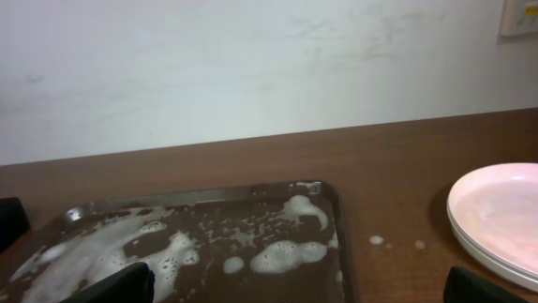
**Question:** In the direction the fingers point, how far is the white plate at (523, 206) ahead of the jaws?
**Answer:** About 0.215 metres

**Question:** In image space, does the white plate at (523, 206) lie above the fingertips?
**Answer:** Yes

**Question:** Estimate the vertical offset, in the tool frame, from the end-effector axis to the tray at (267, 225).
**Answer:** Down by 0.149 metres

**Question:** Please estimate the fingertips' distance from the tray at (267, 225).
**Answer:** About 0.284 metres

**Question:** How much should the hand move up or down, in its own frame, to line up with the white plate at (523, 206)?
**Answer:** Down by 0.106 metres

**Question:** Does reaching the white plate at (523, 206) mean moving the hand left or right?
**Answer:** Right

